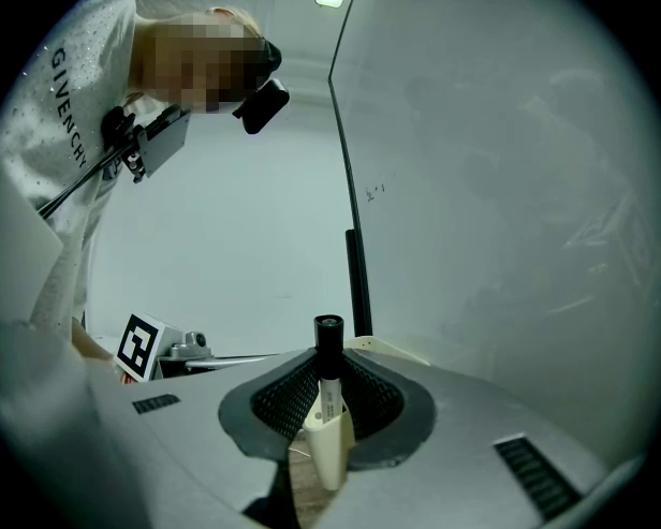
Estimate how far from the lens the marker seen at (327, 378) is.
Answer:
The depth of the marker seen at (327, 378) is 9.8 cm.
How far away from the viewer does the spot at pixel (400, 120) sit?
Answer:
The distance from the camera to the spot at pixel (400, 120) is 13.5 cm.
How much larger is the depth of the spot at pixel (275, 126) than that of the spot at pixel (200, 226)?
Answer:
From the camera, the spot at pixel (275, 126) is more distant than the spot at pixel (200, 226) by 26.2 cm.
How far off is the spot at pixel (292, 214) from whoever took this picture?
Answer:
The photo places the spot at pixel (292, 214) at a depth of 103.0 cm.
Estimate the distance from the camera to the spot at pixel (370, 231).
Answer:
The distance from the camera to the spot at pixel (370, 231) is 23.0 cm.
